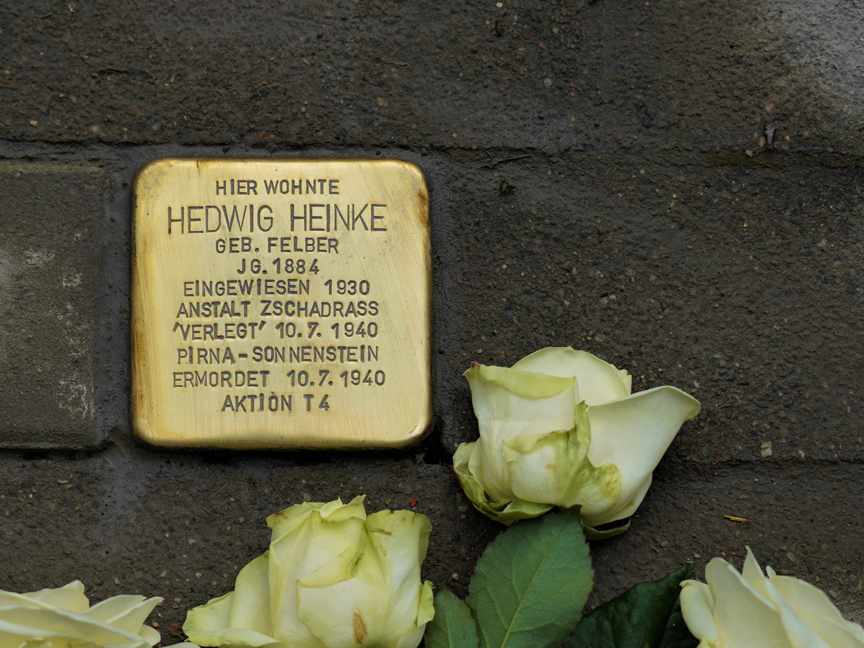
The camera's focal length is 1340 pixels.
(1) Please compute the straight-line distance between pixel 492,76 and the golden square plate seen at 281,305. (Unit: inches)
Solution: 4.6 in
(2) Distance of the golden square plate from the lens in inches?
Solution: 18.0 in
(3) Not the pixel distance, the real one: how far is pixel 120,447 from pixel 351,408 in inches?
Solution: 3.2 in
